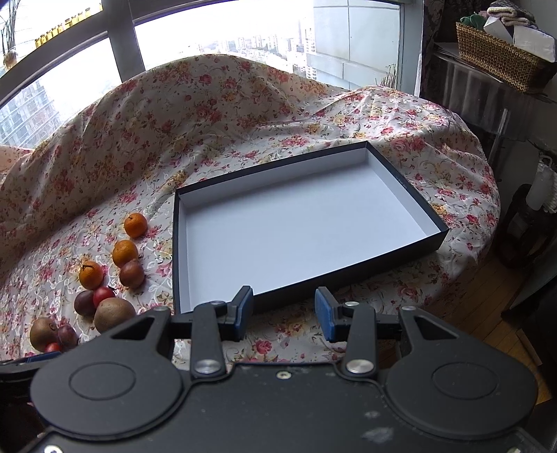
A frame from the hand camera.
(1) Work out how far point (155, 196) is from the camera's viewpoint. In inches, please.
Solution: 16.7
(2) Work out how far point (211, 278) is from the camera's viewpoint. In inches, please.
Solution: 12.1
(3) Work out how far point (171, 104) is from the camera's viewpoint. In inches, please.
Solution: 17.8
(4) Work out how far point (116, 153) is from the camera's viewpoint. In inches, please.
Solution: 17.2
(5) Work out how far point (87, 222) is from the camera's viewpoint. In inches, please.
Solution: 16.5
